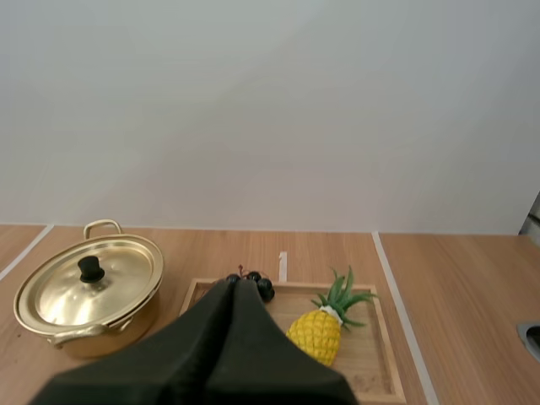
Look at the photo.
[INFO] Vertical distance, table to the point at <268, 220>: 23 millimetres
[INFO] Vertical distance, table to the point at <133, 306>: 74 millimetres
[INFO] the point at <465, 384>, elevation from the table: 0 millimetres
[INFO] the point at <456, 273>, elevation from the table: 0 millimetres
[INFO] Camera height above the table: 368 millimetres
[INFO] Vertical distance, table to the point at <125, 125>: 200 millimetres
